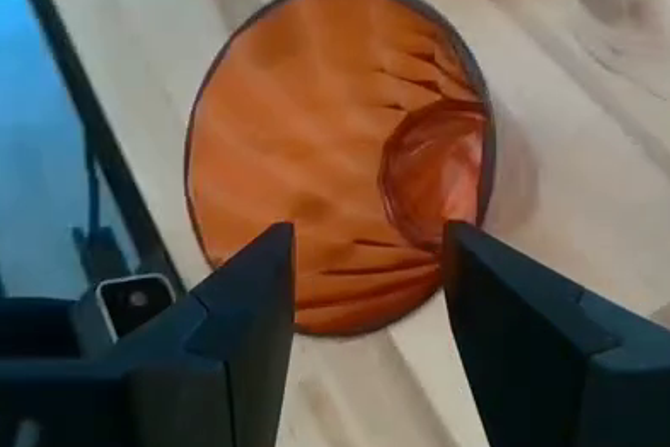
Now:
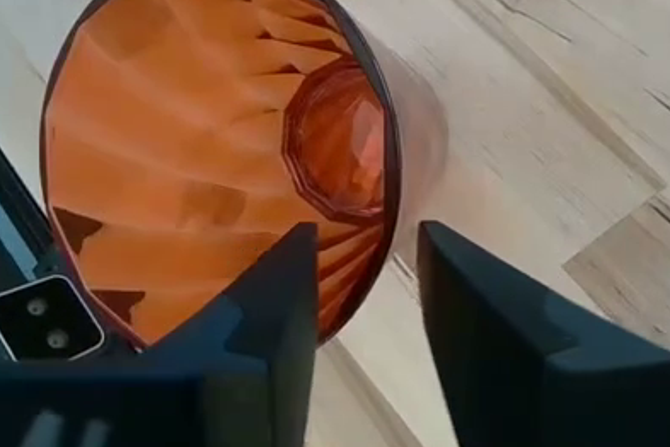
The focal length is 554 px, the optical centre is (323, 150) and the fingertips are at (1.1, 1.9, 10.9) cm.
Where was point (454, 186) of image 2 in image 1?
[538, 230]
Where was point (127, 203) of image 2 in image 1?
[246, 193]
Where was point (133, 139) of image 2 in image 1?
[260, 139]
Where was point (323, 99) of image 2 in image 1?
[419, 139]
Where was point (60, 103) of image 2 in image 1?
[209, 99]
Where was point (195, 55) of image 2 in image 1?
[319, 77]
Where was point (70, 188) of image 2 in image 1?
[205, 177]
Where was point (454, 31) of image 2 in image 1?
[549, 84]
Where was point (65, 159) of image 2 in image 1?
[205, 148]
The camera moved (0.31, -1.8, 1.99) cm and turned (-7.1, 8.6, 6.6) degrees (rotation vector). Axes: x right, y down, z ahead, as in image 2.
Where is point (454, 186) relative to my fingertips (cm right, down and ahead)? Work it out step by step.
Same point in image 1: (538, 230)
Lens distortion: small
Without the rotation = (538, 230) rotated by (7.1, -8.6, -6.6) degrees = (449, 140)
Disparity in y = 140 − 186 = -46 px
Pixels from centre = 140 − 150 = -10 px
Depth = (focal length × move down − pixels from centre × move ahead) / disparity = (554 × (-1.8) − (-10) × 1.99) / (-46) = (-997.2 − (-19.9)) / (-46) = -977.3 / (-46) = 21.2 cm
Right of the camera = (x − centre x) × depth / focal length = (454 − 323) × 21.2 / 554 = 5.0 cm
Down from the camera = (y − centre y) × depth / focal length = (186 − 150) × 21.2 / 554 = 1.4 cm
Offset = (right, down, depth) − fingertips = (5.0, 1.4, 21.2) − (1.1, 1.9, 10.9) = (3.9, -0.5, 10.3) cm
If I closed now, would that point be between the fingertips? no
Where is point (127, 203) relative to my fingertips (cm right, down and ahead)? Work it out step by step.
Same point in image 1: (246, 193)
Lens distortion: small
Without the rotation = (246, 193) rotated by (7.1, -8.6, -6.6) degrees = (161, 138)
Disparity in y = 138 − 203 = -65 px
Pixels from centre = 138 − 150 = -12 px
Depth = (focal length × move down − pixels from centre × move ahead) / disparity = (554 × (-1.8) − (-12) × 1.99) / (-65) = (-997.2 − (-23.88)) / (-65) = -973.32 / (-65) = 15.0 cm
Right of the camera = (x − centre x) × depth / focal length = (127 − 323) × 15.0 / 554 = -5.3 cm
Down from the camera = (y − centre y) × depth / focal length = (203 − 150) × 15.0 / 554 = 1.4 cm
Offset = (right, down, depth) − fingertips = (-5.3, 1.4, 15.0) − (1.1, 1.9, 10.9) = (-6.4, -0.5, 4.1) cm
If I closed now, would that point be between the fingertips? no
